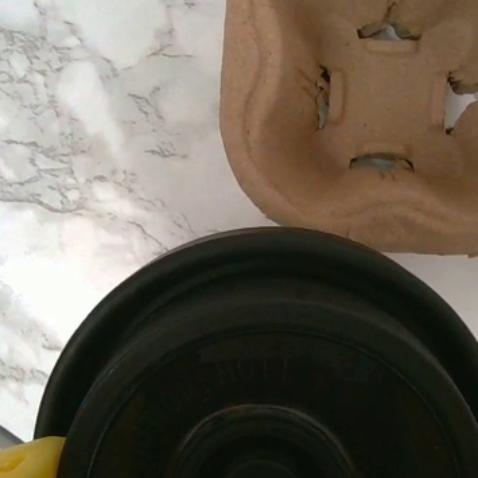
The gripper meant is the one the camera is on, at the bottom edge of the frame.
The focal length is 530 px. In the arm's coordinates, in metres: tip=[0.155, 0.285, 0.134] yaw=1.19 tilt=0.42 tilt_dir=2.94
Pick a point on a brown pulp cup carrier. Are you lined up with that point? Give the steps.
Brown pulp cup carrier: at (356, 34)
Where the gripper would land: (273, 468)
Gap right in the image ~ 0.021 m
Gap up in the image ~ 0.116 m
Image right, in the arm's axes = (cos(yaw), sin(yaw)) = (cos(1.19), sin(1.19)) = (0.372, 0.928)
Image up, in the arm's axes = (-sin(yaw), cos(yaw)) = (-0.928, 0.372)
Move = gap right * image right + gap up * image up = 0.021 * (0.372, 0.928) + 0.116 * (-0.928, 0.372) = (-0.100, 0.063) m
Target = tip + move = (0.155, 0.285) + (-0.100, 0.063) = (0.055, 0.348) m
Length of the move = sqrt((-0.100)**2 + 0.063**2) = 0.118 m
Lined up (within 0.02 m)? 0.118 >= 0.02, so no
